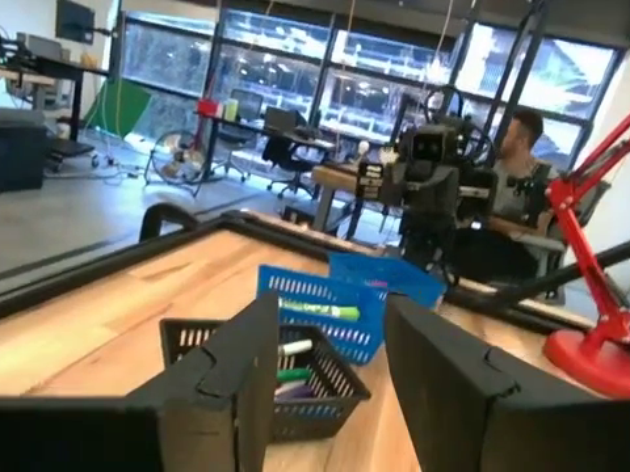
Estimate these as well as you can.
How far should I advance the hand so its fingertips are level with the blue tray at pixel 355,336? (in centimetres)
29.4 centimetres.
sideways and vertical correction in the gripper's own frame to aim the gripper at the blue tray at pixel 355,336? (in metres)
0.052 metres right; 0.195 metres down.
